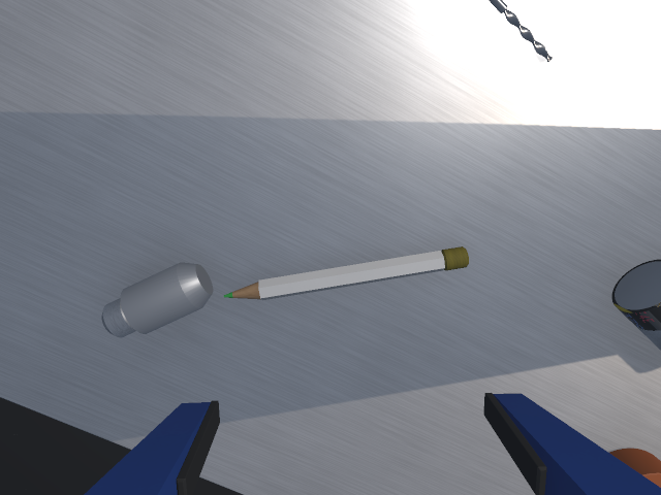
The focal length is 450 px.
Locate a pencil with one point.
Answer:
(354,274)

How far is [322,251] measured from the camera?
222 millimetres

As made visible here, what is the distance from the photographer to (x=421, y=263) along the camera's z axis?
0.21 meters

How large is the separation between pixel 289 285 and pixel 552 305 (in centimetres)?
13.7

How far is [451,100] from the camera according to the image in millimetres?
209

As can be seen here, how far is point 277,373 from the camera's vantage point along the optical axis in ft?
0.77

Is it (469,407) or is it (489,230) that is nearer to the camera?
(489,230)

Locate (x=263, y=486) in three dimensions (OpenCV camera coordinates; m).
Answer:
(-0.037, 0.133, 0.249)

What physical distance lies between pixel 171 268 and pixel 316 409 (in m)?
0.11

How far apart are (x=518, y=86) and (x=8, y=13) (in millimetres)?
228

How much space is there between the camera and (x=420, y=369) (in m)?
0.24

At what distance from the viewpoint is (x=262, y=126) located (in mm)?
208

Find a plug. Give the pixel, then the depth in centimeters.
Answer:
(158,300), 19.9 centimeters

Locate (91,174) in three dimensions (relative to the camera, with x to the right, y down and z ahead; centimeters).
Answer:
(-11.1, -3.4, 20.9)

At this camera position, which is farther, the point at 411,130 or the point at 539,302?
the point at 539,302

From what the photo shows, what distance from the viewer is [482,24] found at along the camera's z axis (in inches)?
7.97

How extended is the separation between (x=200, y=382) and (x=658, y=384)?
0.815ft

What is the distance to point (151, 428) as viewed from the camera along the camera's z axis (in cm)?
23.8
